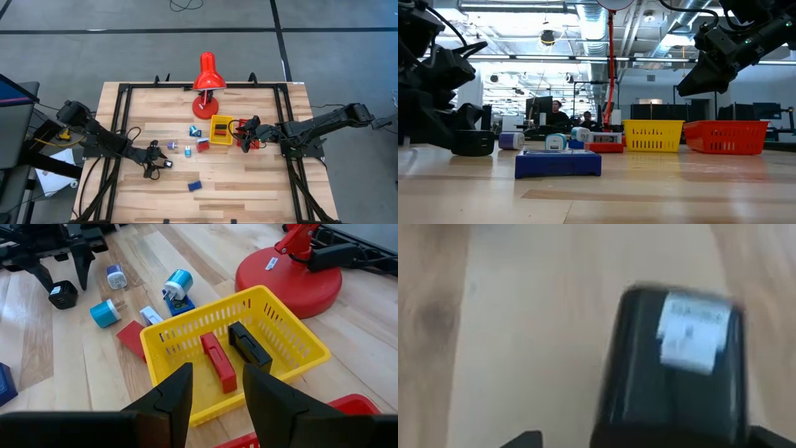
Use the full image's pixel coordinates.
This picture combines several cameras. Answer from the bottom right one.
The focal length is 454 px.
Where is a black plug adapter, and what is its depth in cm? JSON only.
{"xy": [671, 402], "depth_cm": 9.3}
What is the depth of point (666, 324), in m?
0.104
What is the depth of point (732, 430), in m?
0.092
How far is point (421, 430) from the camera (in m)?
0.119
